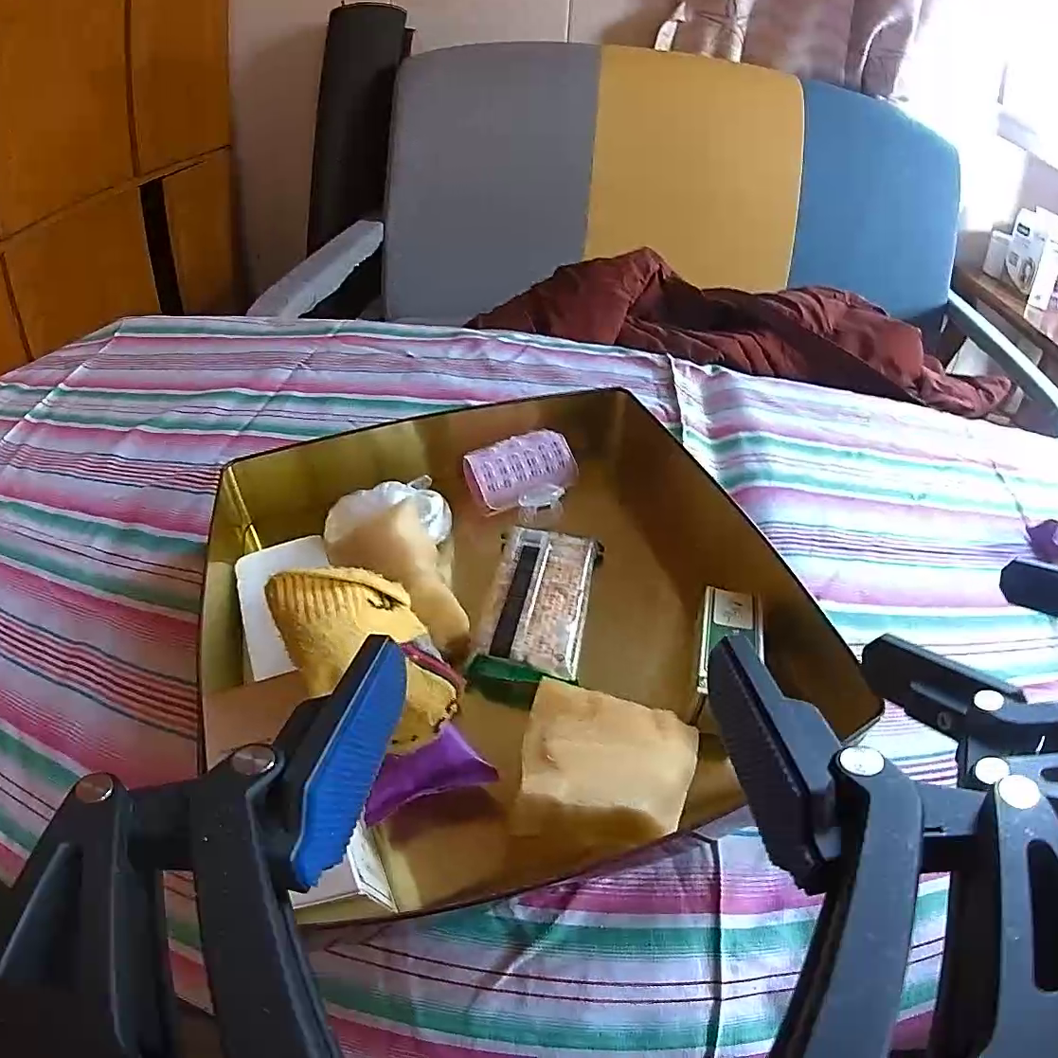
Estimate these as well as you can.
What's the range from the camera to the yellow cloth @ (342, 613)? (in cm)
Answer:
Approximately 19.3 centimeters.
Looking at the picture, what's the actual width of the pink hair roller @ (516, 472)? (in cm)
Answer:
Maybe 4.0 centimeters.
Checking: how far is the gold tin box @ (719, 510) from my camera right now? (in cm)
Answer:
32.1 centimeters from the camera.
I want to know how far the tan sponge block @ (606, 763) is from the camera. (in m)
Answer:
The depth is 0.204 meters.
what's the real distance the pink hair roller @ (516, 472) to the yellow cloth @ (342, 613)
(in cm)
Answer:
Around 18.4 centimeters.
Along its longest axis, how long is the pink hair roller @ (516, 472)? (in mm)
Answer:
70 millimeters, roughly.
